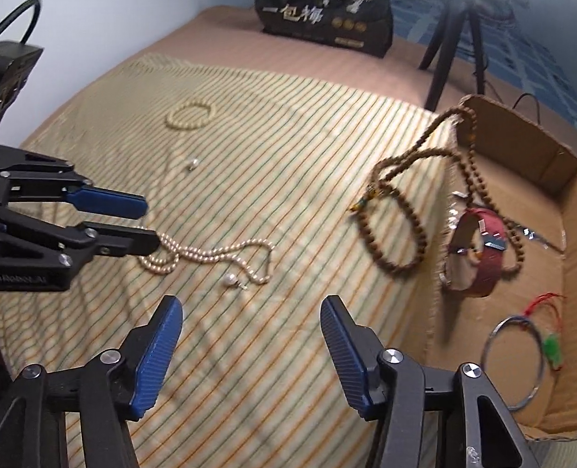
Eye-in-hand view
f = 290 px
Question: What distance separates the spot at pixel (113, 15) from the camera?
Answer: 13.8 inches

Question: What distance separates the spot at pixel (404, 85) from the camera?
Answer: 12.9 inches

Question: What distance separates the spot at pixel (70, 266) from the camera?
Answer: 4.0 inches

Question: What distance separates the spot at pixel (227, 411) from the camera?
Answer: 5.8 inches

